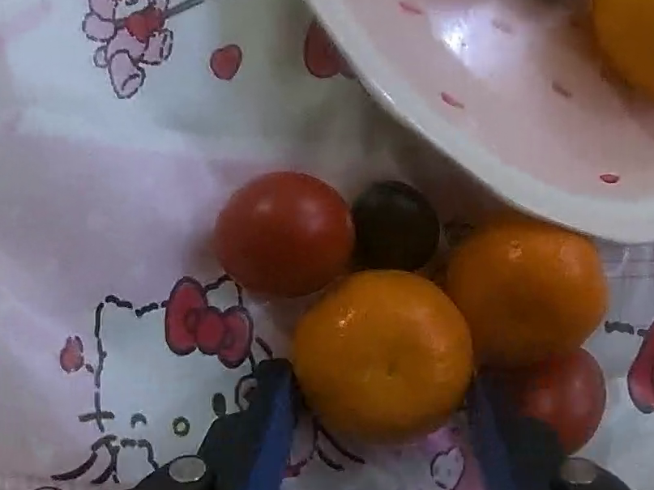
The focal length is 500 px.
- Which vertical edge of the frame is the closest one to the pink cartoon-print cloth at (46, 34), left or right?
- Left
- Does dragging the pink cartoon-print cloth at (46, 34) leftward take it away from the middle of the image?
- Yes
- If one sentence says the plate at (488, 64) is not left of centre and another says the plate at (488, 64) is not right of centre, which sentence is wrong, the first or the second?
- The second
